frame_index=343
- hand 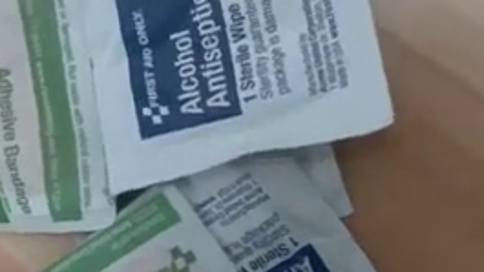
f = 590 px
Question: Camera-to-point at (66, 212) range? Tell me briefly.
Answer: About 11.6 centimeters from the camera.

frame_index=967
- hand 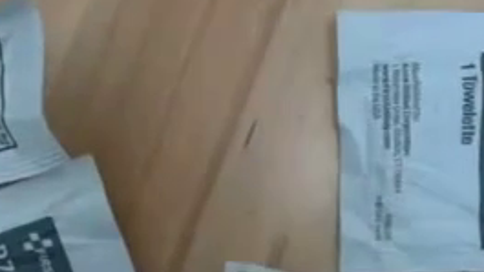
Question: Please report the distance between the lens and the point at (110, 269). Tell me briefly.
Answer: Somewhere near 10.3 centimeters.

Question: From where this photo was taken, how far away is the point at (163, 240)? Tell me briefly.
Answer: 10.7 centimeters or so.

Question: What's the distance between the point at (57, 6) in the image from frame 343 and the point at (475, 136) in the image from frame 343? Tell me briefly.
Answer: Straight line: 7.8 centimeters.

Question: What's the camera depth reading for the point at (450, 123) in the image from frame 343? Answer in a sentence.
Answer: Its depth is about 9.9 centimeters.

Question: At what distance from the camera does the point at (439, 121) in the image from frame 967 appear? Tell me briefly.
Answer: 11.6 centimeters, roughly.

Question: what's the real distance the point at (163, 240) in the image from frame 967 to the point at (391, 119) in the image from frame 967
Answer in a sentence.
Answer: The distance is about 4.8 centimeters.

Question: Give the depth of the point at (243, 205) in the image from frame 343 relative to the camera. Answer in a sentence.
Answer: The point at (243, 205) in the image from frame 343 sits about 10.6 centimeters away.

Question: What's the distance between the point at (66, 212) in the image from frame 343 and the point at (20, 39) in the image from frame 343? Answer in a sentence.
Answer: It comes to 3.5 centimeters.

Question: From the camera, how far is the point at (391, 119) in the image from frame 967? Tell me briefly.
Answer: Maybe 11.5 centimeters.

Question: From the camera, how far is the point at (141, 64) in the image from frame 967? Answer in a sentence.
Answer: I'd say 11.0 centimeters.

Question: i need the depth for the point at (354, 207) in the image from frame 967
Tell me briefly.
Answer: Somewhere near 11.2 centimeters.

